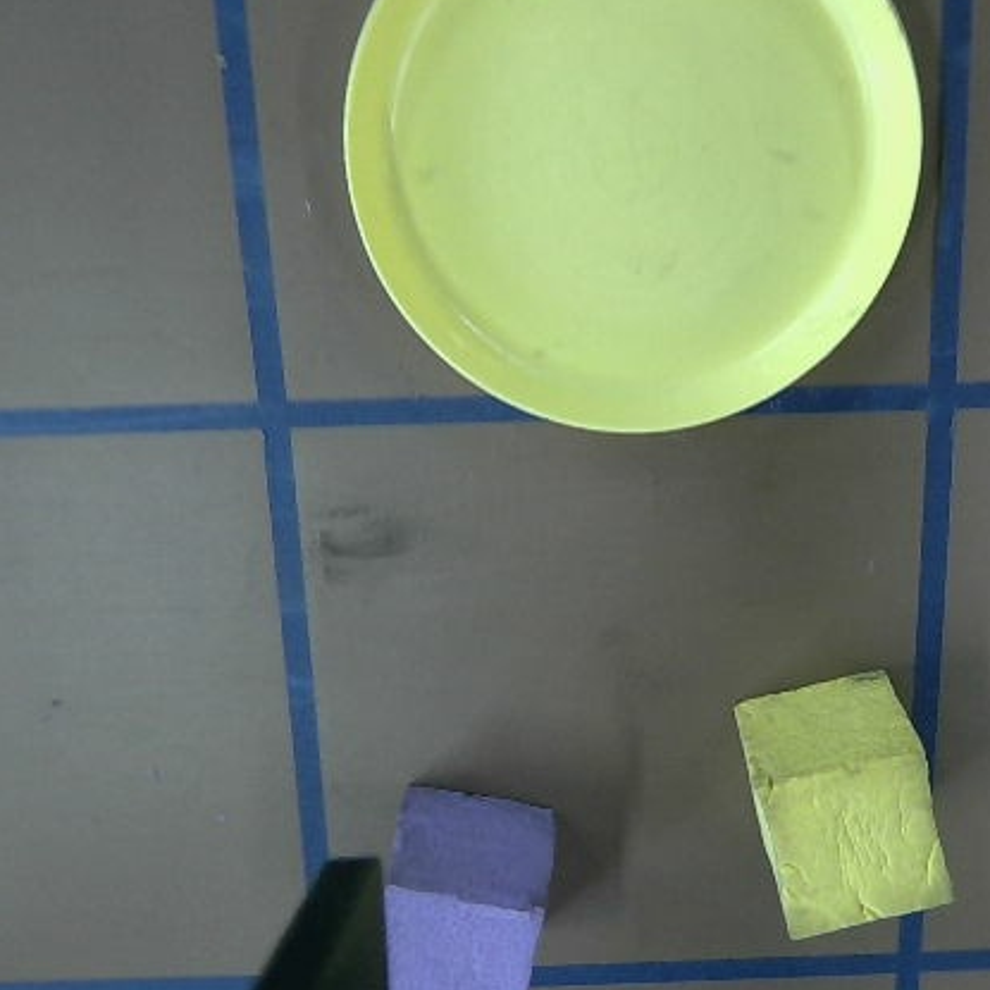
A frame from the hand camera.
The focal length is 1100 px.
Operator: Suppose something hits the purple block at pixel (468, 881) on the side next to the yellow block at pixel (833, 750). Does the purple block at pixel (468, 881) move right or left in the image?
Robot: left
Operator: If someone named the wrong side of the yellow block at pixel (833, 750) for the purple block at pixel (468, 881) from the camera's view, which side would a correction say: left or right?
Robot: left
